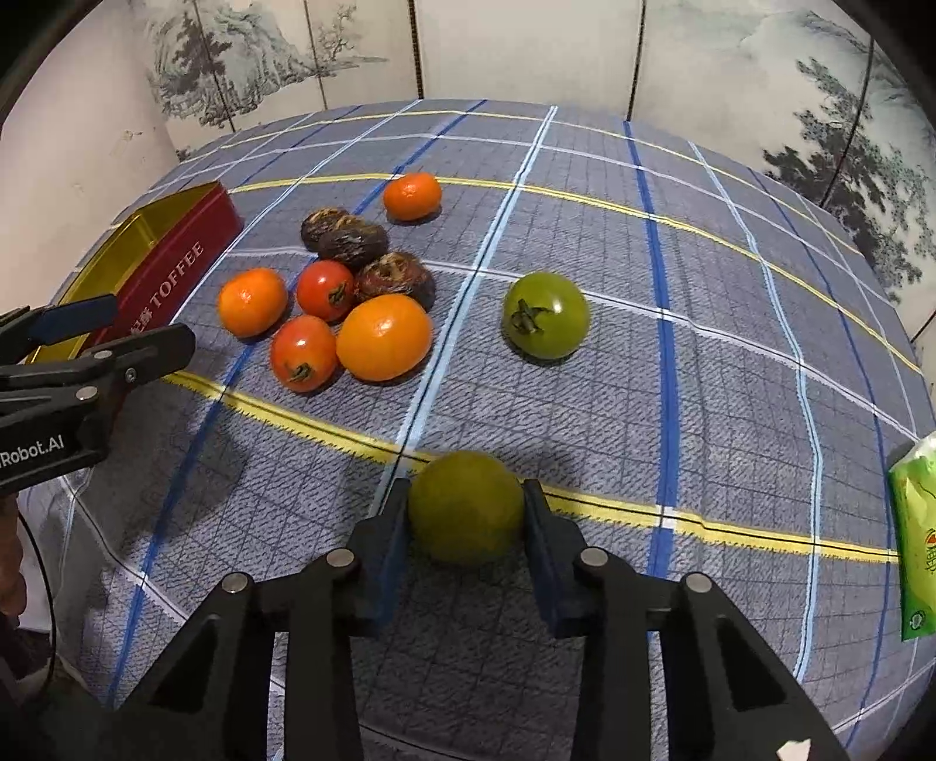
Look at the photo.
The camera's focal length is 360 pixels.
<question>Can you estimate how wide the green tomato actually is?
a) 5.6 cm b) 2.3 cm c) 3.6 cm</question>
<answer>c</answer>
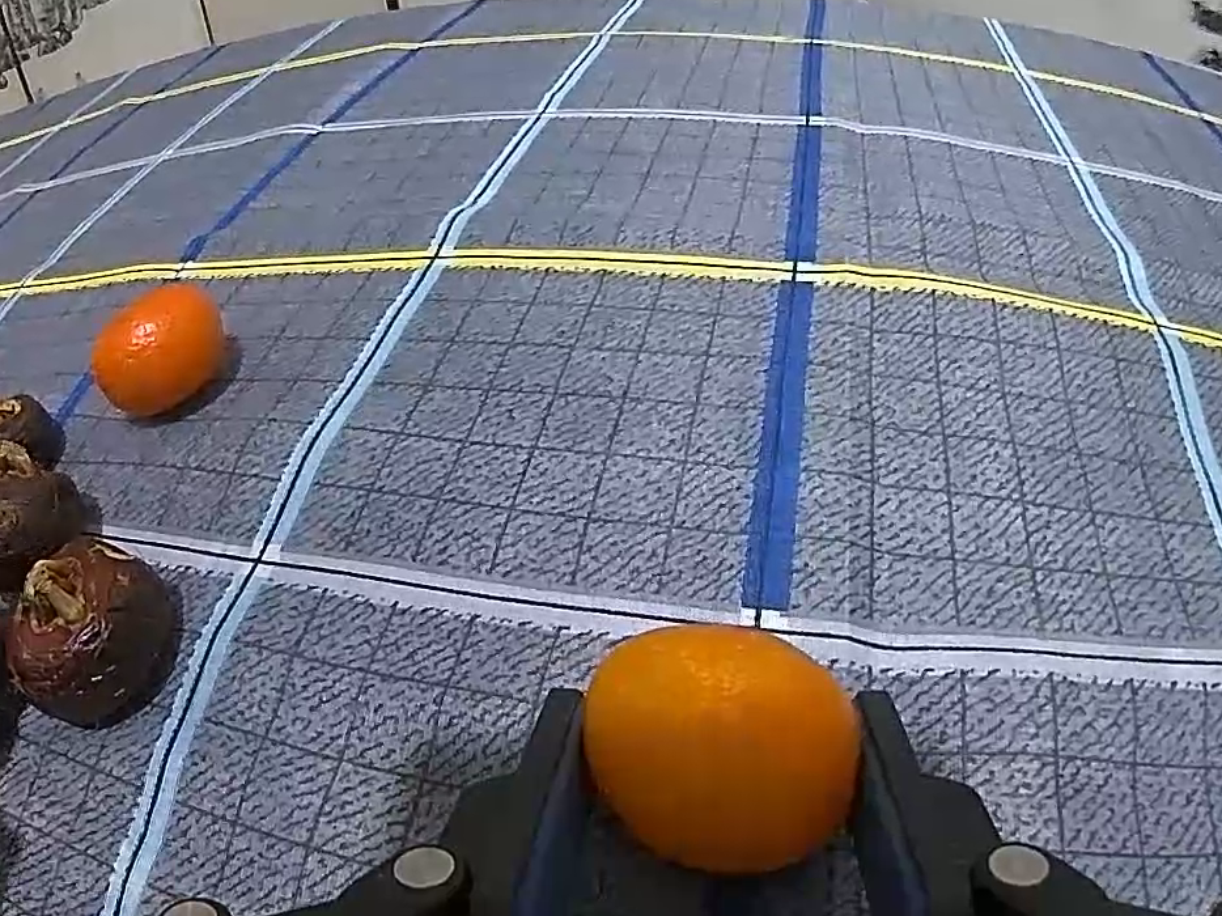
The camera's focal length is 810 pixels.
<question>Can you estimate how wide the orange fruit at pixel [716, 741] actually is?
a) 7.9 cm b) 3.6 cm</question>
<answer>b</answer>
